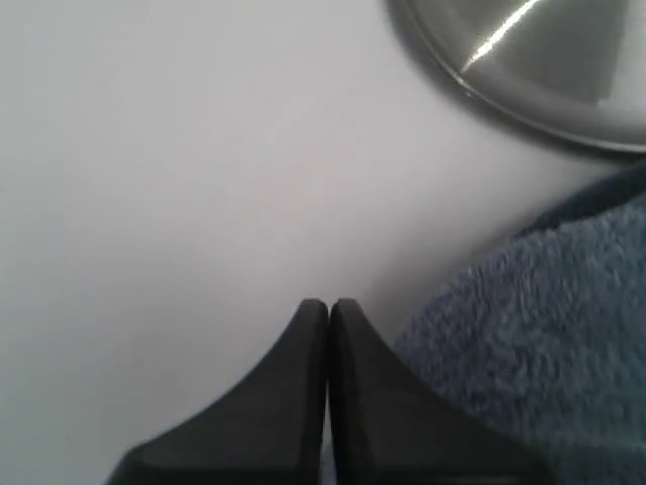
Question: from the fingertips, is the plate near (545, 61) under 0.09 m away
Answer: no

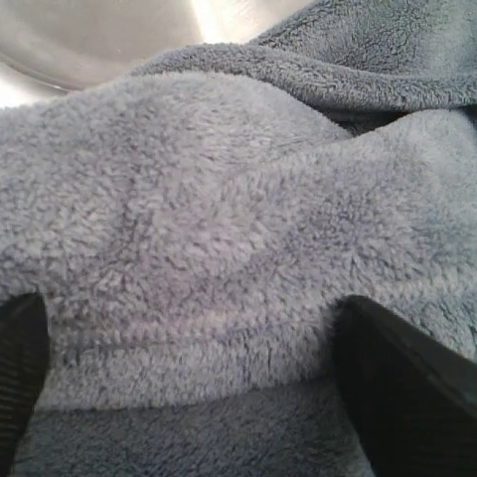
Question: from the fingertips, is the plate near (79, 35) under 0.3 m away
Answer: yes

